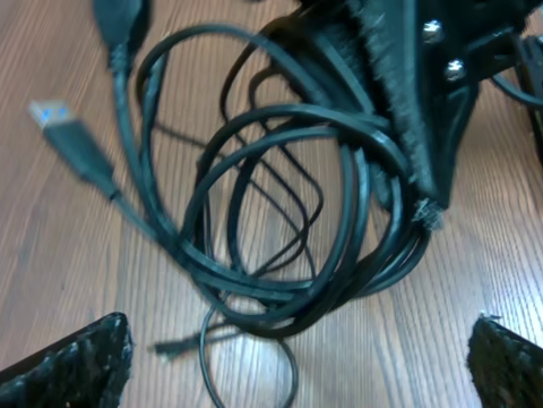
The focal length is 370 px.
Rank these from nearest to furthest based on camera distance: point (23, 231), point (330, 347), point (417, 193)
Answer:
point (417, 193)
point (330, 347)
point (23, 231)

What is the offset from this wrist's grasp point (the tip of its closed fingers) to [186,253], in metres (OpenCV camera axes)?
(-0.039, -0.016, 0.042)

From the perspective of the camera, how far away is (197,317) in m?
0.37

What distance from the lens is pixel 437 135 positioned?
0.13 metres

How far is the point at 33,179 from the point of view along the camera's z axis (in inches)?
18.44

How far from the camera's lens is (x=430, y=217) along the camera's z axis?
0.376 ft

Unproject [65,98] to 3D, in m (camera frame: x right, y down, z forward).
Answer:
(-0.277, -0.143, 0.521)

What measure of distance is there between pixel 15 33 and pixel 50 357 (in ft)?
2.25

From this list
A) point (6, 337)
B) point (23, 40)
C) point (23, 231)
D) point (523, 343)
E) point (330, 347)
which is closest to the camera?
point (523, 343)

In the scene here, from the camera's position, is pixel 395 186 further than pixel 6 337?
No

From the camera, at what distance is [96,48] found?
21.97 inches

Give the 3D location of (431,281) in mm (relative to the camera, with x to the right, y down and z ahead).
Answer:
(161, 78, 357)

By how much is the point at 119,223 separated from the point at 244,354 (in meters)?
0.20

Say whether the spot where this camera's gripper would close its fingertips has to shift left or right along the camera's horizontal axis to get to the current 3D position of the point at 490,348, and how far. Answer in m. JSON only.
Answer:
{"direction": "right", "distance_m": 0.043}

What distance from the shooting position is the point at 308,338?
1.148 feet

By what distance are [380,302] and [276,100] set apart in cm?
28.0

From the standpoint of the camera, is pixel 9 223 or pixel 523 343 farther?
pixel 9 223

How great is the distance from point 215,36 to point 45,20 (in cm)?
27.5

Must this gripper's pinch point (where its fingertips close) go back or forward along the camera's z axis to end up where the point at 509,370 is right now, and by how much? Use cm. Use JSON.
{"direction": "back", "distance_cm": 2.1}

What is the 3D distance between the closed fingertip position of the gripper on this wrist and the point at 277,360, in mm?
274

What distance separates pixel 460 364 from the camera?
12.67 inches

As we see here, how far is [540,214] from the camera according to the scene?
371mm

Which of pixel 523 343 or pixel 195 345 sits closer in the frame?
pixel 523 343

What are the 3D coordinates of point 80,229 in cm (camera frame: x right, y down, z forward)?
(-21.2, 2.8, 43.0)

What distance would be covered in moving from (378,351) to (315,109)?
28.9 cm

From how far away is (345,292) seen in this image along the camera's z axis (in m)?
0.12

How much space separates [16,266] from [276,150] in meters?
0.31
